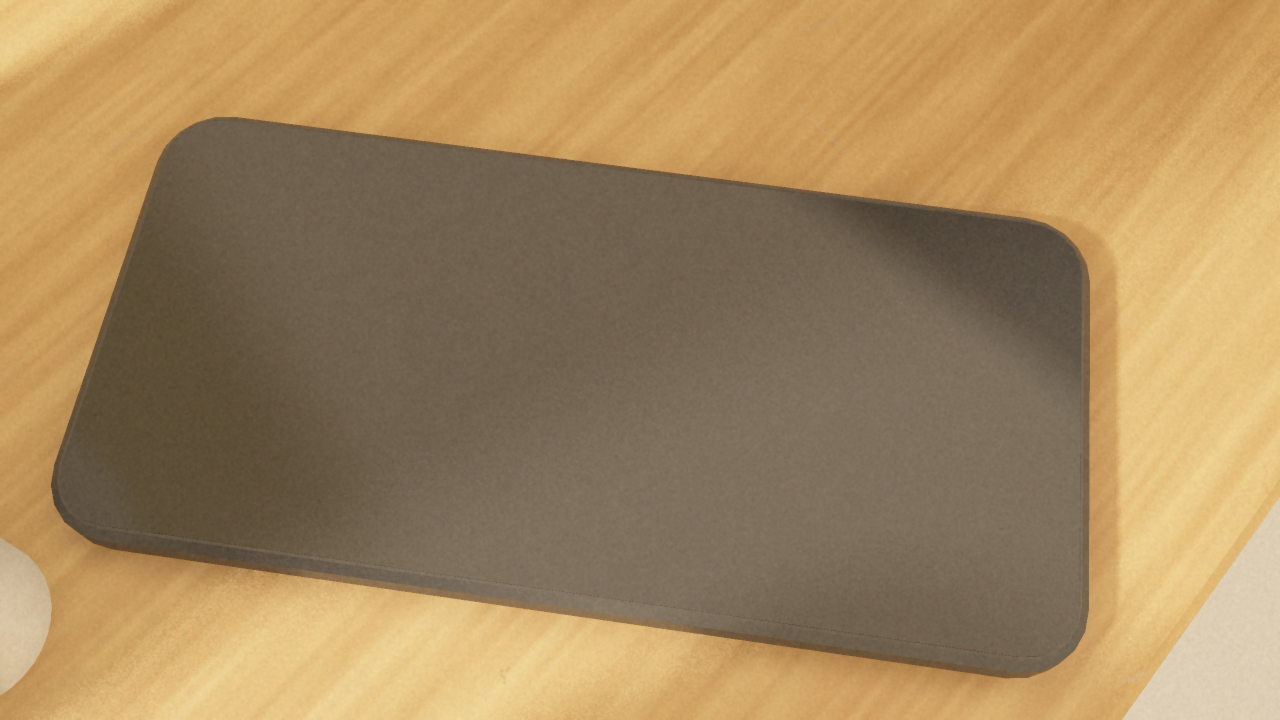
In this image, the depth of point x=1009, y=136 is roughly 0.238 m.
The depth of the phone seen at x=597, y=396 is 0.208 m.
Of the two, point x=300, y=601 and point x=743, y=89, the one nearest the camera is point x=300, y=601.
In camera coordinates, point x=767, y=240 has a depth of 0.219 m.
